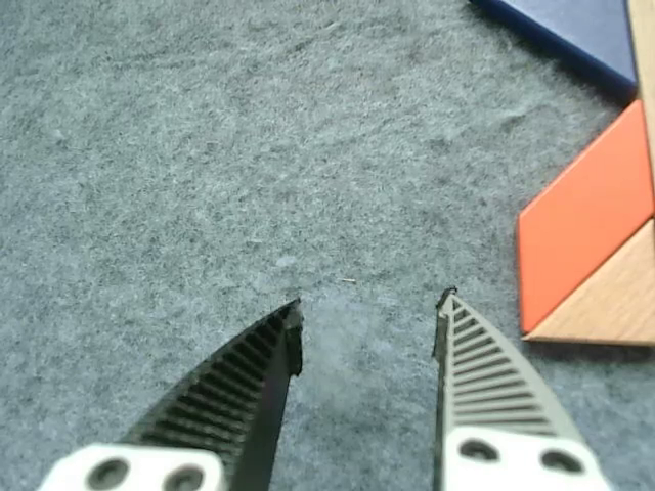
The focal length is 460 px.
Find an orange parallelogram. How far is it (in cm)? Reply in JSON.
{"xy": [592, 209], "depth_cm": 12.9}
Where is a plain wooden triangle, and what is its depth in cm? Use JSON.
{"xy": [610, 309], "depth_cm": 12.4}
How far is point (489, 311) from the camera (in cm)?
14.0
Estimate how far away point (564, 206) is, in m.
0.131
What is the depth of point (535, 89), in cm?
15.1
